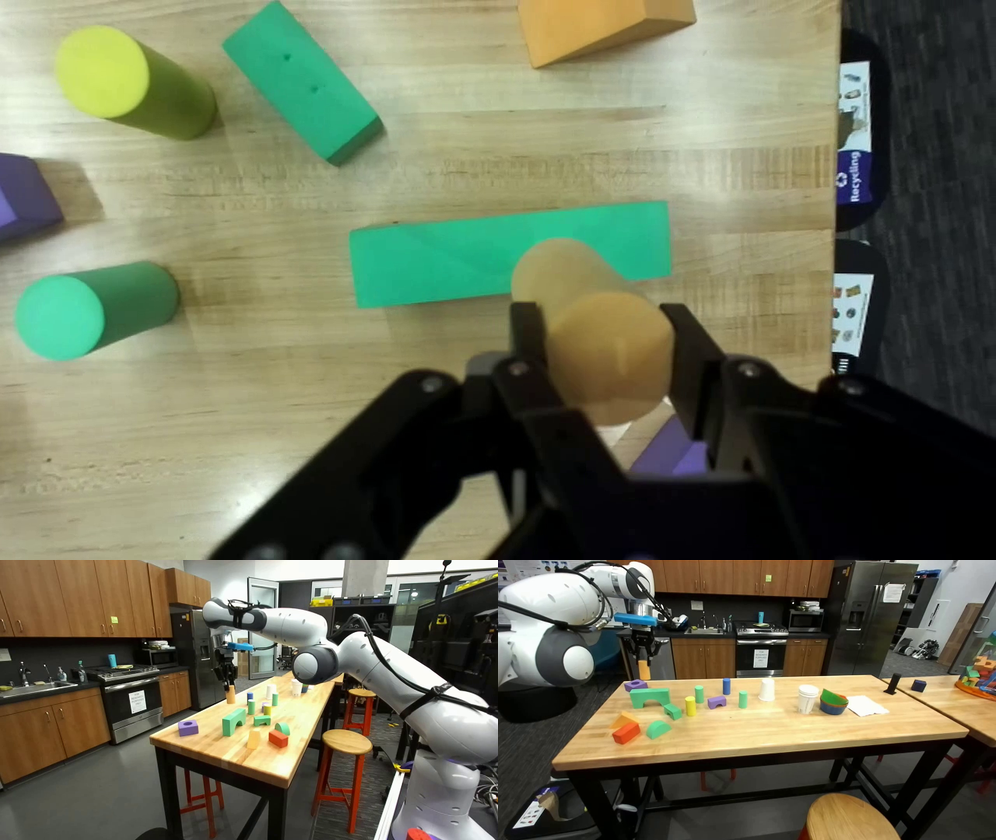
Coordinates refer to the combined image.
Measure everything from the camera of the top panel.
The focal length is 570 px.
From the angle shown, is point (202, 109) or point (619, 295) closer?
point (619, 295)

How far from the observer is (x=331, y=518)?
83 mm

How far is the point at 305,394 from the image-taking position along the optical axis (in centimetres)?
34.1

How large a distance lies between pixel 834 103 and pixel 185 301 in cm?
40.9

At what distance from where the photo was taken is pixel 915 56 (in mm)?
1395

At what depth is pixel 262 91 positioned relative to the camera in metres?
0.28

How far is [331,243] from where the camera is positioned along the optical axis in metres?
0.33

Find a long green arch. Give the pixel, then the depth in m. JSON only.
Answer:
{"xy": [436, 265], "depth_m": 0.264}

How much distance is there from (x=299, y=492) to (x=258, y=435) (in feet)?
0.93

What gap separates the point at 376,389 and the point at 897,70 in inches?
62.75

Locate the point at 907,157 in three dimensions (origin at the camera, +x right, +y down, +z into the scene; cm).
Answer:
(102.8, -30.8, 143.5)

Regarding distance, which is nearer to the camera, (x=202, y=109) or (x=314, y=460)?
(x=314, y=460)

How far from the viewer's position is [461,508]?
0.35 meters

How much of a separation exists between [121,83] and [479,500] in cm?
29.0

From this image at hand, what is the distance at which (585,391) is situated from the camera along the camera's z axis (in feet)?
0.47

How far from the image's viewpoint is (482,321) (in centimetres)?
34.6

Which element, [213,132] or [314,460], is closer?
[314,460]

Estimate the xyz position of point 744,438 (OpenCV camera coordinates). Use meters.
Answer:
(0.045, 0.029, 0.105)
